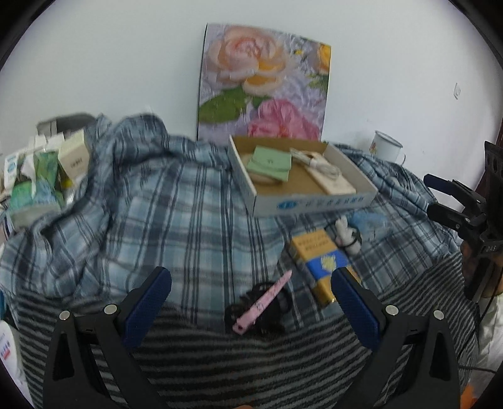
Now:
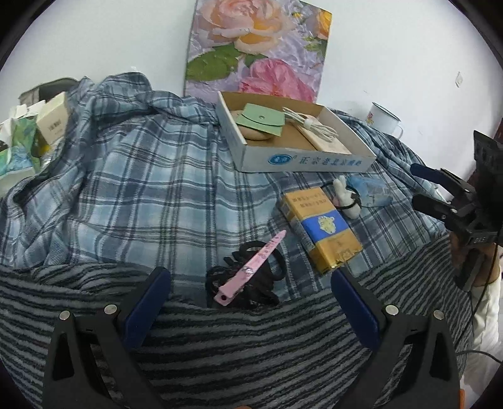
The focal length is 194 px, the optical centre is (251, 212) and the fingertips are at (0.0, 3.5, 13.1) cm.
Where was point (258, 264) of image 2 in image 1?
[268, 300]
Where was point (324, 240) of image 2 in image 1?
[326, 278]
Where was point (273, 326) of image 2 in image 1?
[280, 350]
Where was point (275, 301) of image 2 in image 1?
[282, 330]
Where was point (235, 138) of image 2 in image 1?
[246, 186]
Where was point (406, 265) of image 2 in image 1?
[405, 292]
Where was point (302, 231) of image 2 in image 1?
[306, 271]
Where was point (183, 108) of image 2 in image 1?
[197, 153]
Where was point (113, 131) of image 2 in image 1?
[134, 174]
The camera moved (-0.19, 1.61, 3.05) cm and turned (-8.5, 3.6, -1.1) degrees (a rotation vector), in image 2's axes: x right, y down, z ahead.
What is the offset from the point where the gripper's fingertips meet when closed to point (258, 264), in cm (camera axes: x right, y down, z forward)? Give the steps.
Match in image 1: (268, 300)
Lens distortion: small
Corrected for the turn = (268, 300) rotated by (8.5, -3.6, 1.1) degrees = (254, 267)
Shift in x = 254 - 258 = -4 px, too small to triangulate
Estimated depth ≈ 13.1 cm
Right of the camera = (x - centre x) × depth / focal length = (258 - 251) × 13.1 / 194 = 0.5 cm
Down from the camera = (y - centre y) × depth / focal length = (264 - 212) × 13.1 / 194 = 3.5 cm
From the fingertips = (right, down, depth) - fingertips = (0.5, 3.5, 13.1) - (0.0, 3.5, 13.1) = (0.5, 0.0, 0.0) cm
Between the fingers? yes
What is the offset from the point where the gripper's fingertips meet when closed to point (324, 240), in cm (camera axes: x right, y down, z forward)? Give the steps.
Match in image 1: (326, 278)
Lens distortion: too large to triangulate
Estimated depth ≈ 16.5 cm
Right of the camera ≈ 6.6 cm
Down from the camera ≈ 2.5 cm
From the fingertips = (right, down, depth) - fingertips = (6.6, 2.5, 16.5) - (0.0, 3.5, 13.1) = (6.6, -1.0, 3.4) cm
Between the fingers? no
